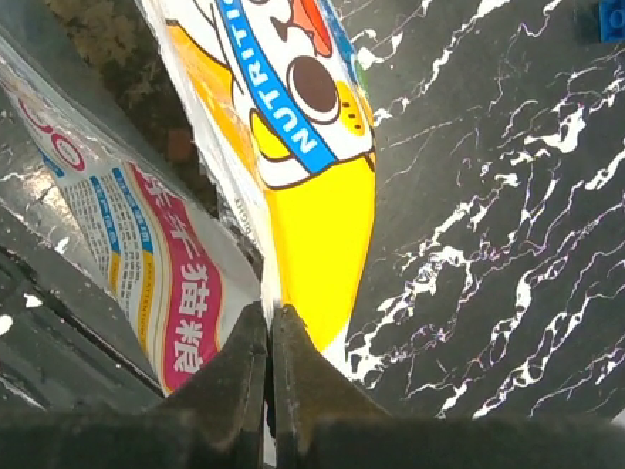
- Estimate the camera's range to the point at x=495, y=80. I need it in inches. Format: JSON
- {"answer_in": 17.6}
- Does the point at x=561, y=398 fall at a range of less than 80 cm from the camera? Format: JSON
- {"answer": true}
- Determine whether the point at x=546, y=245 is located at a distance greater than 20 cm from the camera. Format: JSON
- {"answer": true}
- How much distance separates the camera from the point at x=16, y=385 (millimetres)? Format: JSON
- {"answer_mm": 396}
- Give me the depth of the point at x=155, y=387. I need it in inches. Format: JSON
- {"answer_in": 16.9}
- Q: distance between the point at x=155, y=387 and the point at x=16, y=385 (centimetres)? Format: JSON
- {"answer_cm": 10.2}
